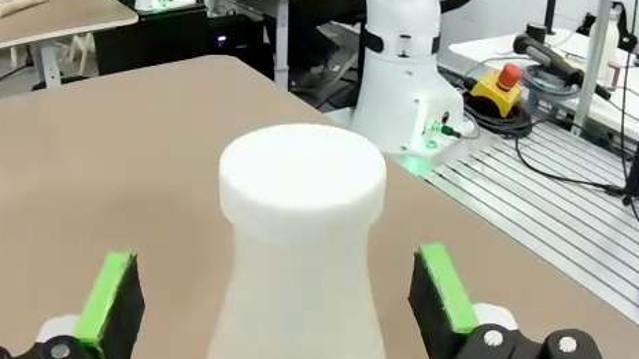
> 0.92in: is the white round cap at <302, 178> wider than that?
Yep.
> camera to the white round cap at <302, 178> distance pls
Approx. 5.6in.
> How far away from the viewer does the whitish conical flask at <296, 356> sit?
Approx. 6.1in.
